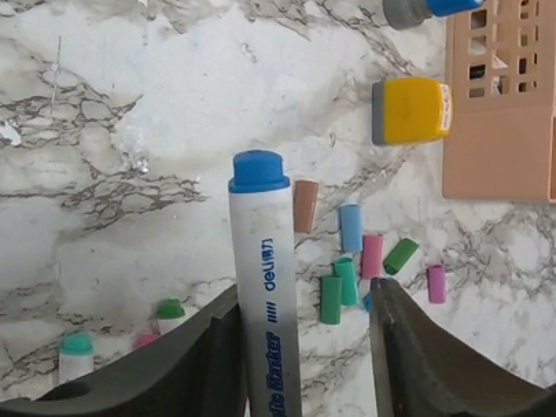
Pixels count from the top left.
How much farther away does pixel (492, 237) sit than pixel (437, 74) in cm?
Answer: 7.4 cm
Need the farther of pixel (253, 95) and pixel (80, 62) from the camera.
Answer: pixel (253, 95)
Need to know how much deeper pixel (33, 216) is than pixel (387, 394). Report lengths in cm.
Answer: 12.2 cm
